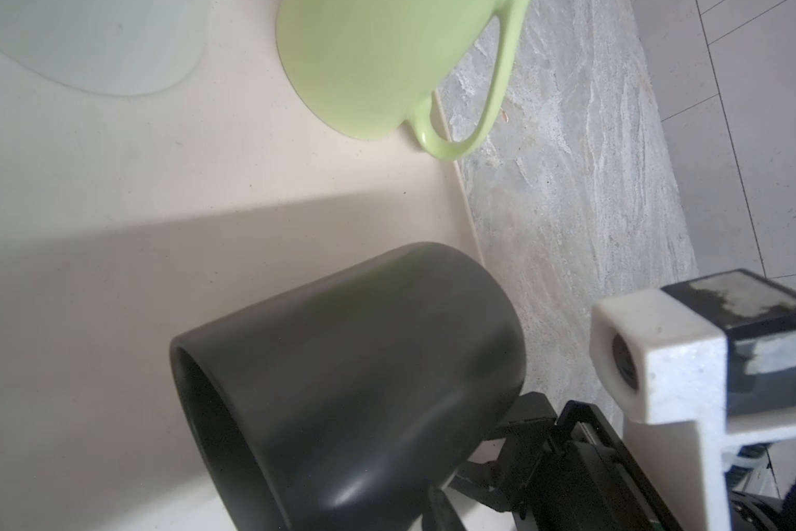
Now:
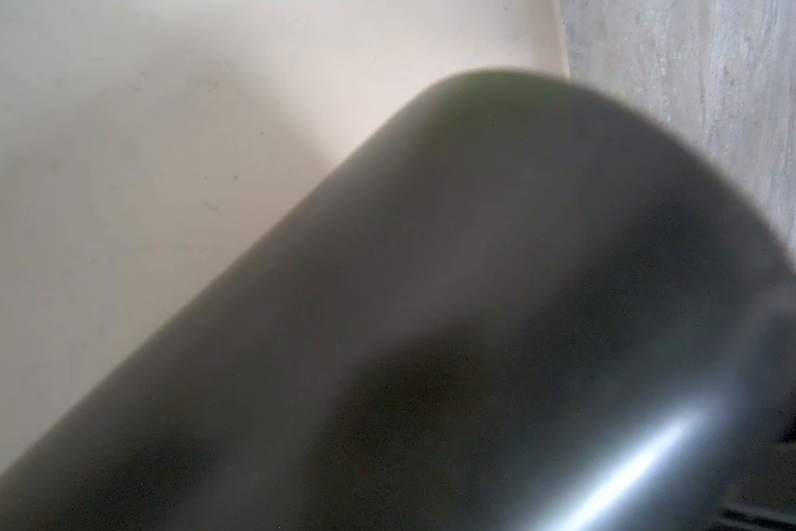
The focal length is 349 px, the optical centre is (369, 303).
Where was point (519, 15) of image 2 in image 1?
[448, 218]
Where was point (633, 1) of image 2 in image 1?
[529, 200]
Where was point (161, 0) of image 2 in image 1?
[224, 233]
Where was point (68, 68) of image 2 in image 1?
[167, 275]
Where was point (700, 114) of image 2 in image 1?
[592, 267]
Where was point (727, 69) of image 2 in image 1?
[609, 236]
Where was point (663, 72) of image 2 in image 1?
[558, 241]
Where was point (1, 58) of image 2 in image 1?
[132, 273]
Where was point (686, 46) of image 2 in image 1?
[574, 223]
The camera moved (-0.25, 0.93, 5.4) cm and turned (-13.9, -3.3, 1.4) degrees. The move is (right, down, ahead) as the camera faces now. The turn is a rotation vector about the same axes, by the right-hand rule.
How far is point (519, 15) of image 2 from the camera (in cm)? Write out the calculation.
In image 1: (448, 218)
Lens distortion: small, but non-square pixels can throw off triangulation
Depth: about 14.6 cm
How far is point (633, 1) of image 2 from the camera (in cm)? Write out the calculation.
In image 1: (529, 200)
Lens distortion: small, but non-square pixels can throw off triangulation
Depth: about 19.0 cm
